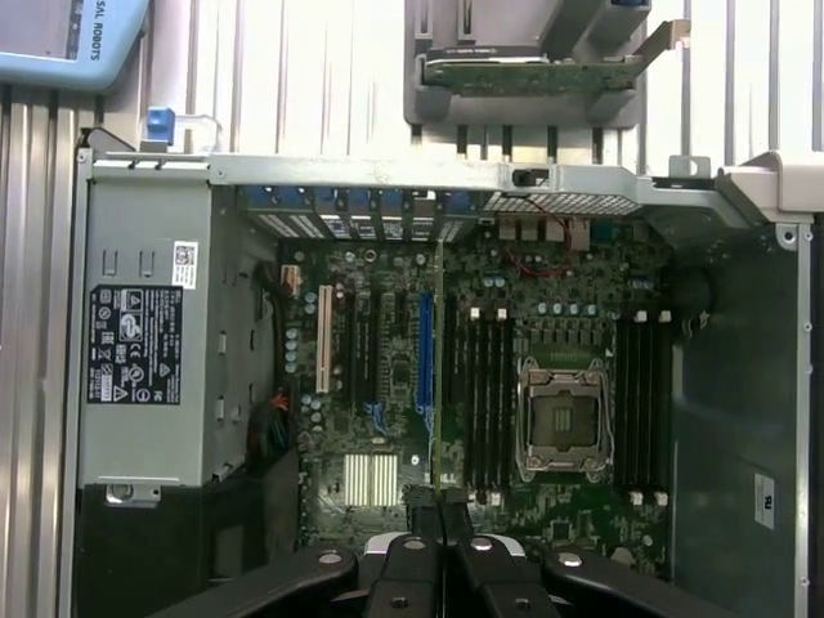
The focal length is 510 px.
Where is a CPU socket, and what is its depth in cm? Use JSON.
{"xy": [564, 421], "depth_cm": 42.0}
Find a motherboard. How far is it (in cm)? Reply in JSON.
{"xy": [491, 366], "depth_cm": 42.1}
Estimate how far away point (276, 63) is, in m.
0.441
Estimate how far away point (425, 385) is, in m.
0.414
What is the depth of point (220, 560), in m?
0.287
